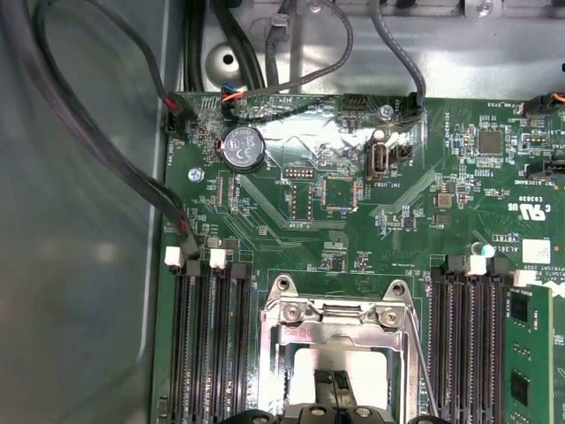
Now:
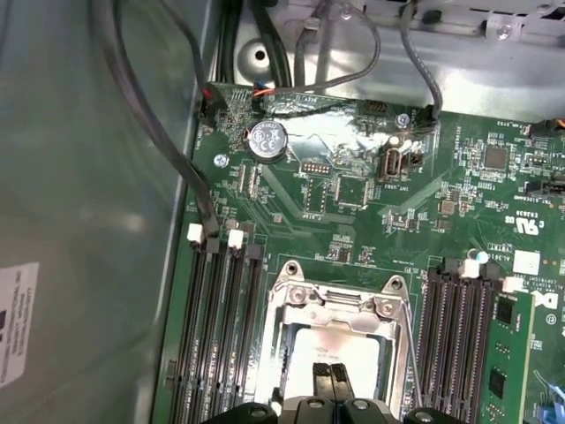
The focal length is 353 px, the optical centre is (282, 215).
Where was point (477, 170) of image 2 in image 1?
[471, 157]
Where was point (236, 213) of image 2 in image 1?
[217, 230]
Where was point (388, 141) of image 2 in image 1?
[373, 136]
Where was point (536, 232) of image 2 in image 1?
[543, 218]
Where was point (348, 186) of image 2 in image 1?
[335, 189]
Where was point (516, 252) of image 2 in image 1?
[524, 241]
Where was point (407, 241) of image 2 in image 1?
[405, 241]
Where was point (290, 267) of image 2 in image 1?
[282, 282]
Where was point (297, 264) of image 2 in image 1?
[288, 278]
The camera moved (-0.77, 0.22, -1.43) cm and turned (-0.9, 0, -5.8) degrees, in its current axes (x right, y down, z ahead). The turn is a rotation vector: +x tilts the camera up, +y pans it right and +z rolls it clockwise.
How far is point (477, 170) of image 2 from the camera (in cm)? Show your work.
In image 1: (471, 157)
Lens distortion: small
Corrected for the turn = (471, 157) rotated by (0.9, 0, 5.8) degrees = (477, 171)
Parallax in y = 171 - 170 = 1 px, too small to triangulate
Depth ≈ 18.6 cm
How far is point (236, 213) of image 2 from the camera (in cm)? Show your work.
In image 1: (217, 230)
Lens distortion: small
Corrected for the turn = (217, 230) rotated by (0.9, 0, 5.8) degrees = (216, 218)
Parallax in x = 216 - 236 = -20 px
Pixels from centre = 216 - 282 = -66 px
Depth = (focal length · move right - pixels from centre · move ahead) / parallax = (353 · (-0.77) - (-66) · (-1.43)) / (-20) = (-271.81 - 94.38) / (-20) = -366.19 / (-20) = 18.3 cm
